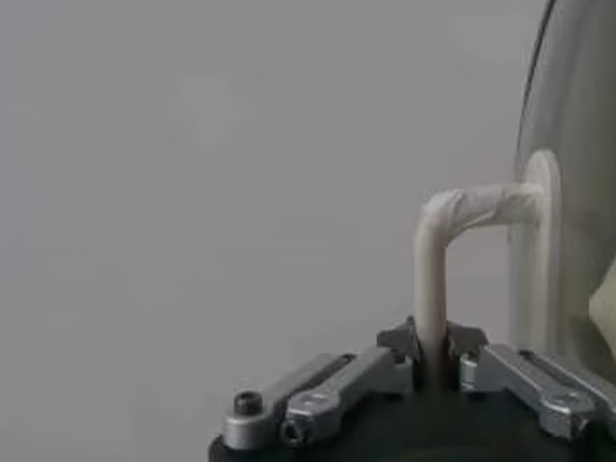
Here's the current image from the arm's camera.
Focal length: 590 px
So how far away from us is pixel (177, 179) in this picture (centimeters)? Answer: about 53.8 centimeters
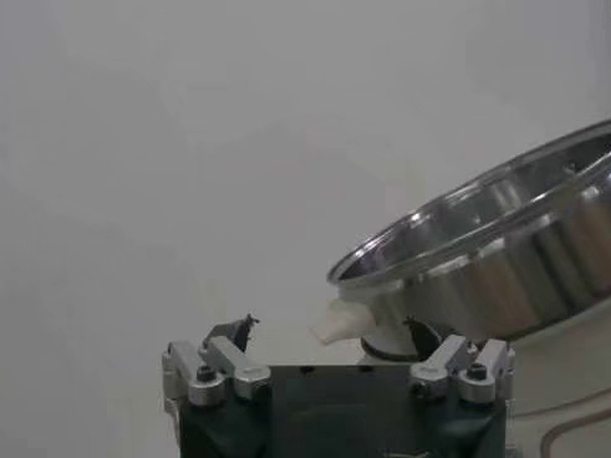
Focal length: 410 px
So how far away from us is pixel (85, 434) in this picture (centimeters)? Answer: about 62.2 centimeters
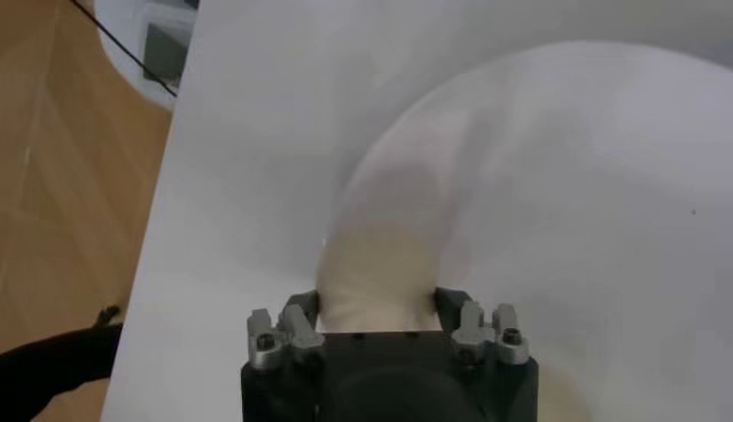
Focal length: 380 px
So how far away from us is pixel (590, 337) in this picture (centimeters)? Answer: about 24.8 centimeters
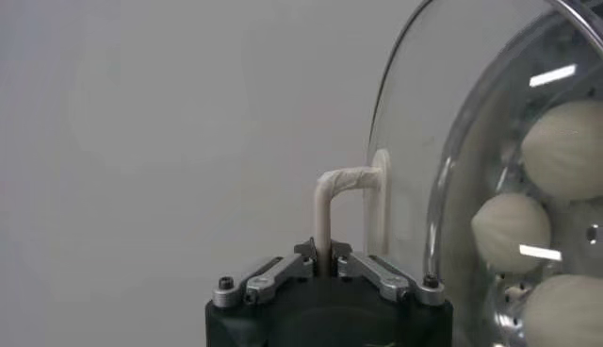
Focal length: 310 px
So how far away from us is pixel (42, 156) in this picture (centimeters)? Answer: about 49.3 centimeters
